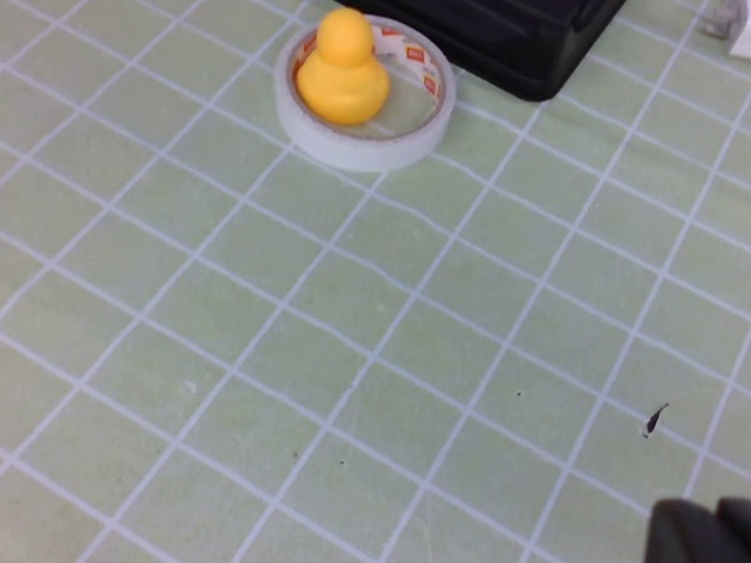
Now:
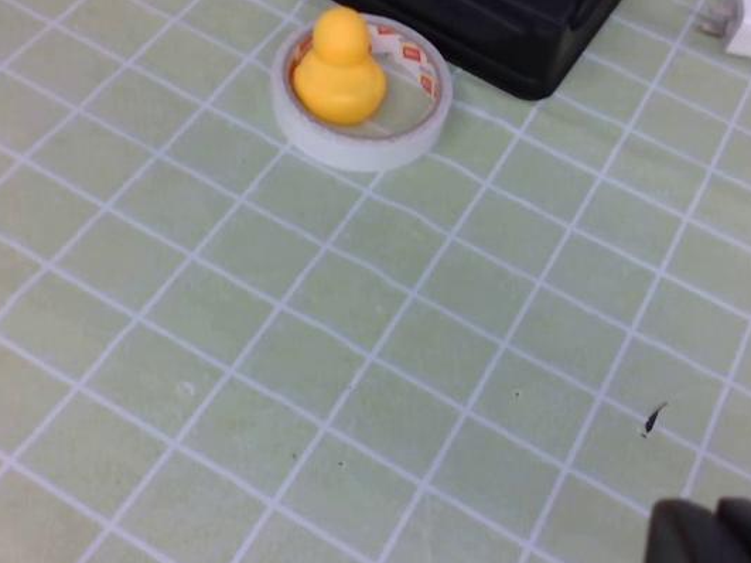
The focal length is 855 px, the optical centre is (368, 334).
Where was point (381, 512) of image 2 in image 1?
[382, 512]
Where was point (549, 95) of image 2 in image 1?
[552, 96]
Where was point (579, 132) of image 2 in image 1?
[581, 133]
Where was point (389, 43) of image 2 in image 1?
[393, 43]
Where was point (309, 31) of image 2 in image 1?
[312, 32]
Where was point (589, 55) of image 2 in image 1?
[592, 57]
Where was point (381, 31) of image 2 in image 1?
[384, 32]
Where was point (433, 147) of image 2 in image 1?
[436, 148]
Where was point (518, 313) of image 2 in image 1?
[520, 313]
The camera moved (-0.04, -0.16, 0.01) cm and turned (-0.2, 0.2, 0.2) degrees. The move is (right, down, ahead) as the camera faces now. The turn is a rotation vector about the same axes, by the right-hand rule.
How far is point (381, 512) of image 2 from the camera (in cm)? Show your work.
In image 1: (382, 512)
Lens distortion: small
With the camera's turn undone = (382, 512) rotated by (0.2, -0.2, -0.2) degrees = (380, 509)
Parallax in y = 509 - 512 = -3 px, too small to triangulate
Depth by eye ≈ 34.6 cm
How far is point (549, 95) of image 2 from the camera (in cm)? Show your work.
In image 1: (552, 96)
Lens distortion: small
With the camera's turn undone = (552, 96) rotated by (0.2, -0.2, -0.2) degrees = (548, 92)
Parallax in y = 92 - 95 = -3 px, too small to triangulate
Depth by eye ≈ 47.1 cm
